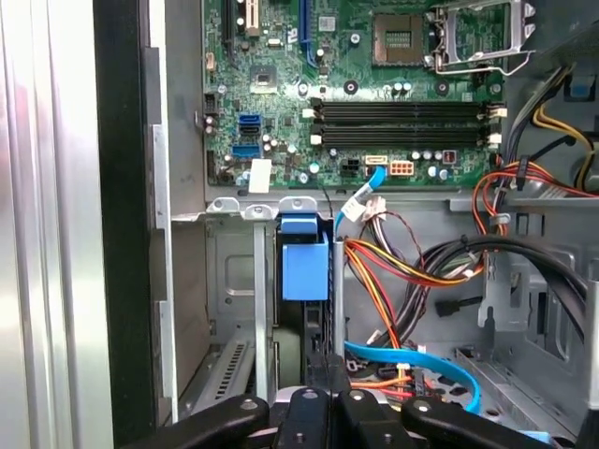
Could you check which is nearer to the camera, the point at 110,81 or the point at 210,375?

The point at 110,81.

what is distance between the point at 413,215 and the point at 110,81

254 millimetres.

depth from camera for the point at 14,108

326 millimetres.

